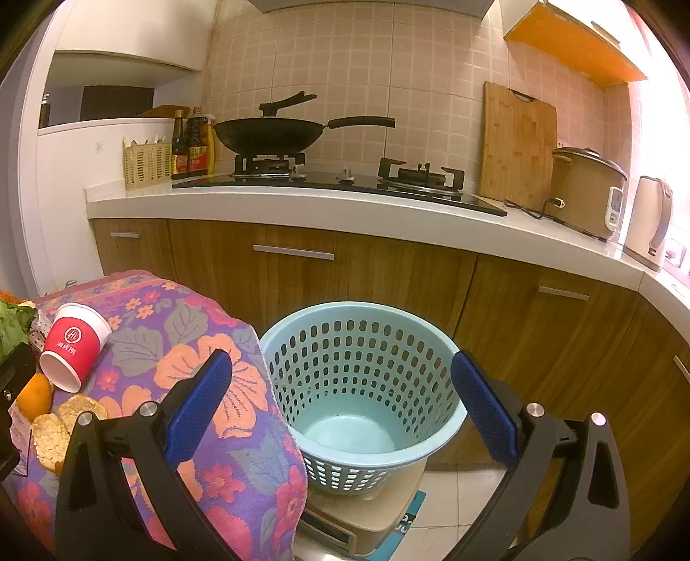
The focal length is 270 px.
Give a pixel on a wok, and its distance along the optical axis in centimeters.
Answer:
(268,134), 55.4 centimeters

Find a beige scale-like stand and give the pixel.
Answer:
(362,518)

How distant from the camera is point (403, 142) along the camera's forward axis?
32.30 inches

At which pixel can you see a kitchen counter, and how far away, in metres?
(345, 207), 0.375 metres

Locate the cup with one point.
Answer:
[73, 345]

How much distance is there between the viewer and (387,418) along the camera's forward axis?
453 mm

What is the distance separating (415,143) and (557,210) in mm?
523

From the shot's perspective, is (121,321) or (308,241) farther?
(308,241)

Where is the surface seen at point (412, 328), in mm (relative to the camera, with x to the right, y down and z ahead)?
(105, 73, 394)

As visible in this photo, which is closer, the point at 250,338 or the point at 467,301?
the point at 250,338

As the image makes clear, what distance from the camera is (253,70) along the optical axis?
0.766 m

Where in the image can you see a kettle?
(651, 220)

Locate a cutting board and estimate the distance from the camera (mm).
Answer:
(518, 147), 690 mm

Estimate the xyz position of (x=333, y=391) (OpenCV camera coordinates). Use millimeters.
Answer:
(-20, 209, 471)

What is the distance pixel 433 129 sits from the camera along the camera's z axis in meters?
0.776

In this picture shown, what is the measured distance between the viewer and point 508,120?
0.667m

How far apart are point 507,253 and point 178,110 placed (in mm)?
1075

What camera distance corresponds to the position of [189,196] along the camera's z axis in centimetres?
41.2

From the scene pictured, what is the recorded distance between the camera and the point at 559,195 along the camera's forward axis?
1.782 ft

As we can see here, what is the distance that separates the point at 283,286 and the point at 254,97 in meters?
0.843

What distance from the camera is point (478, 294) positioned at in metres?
0.407

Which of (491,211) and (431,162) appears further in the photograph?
(431,162)

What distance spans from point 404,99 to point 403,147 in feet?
0.601
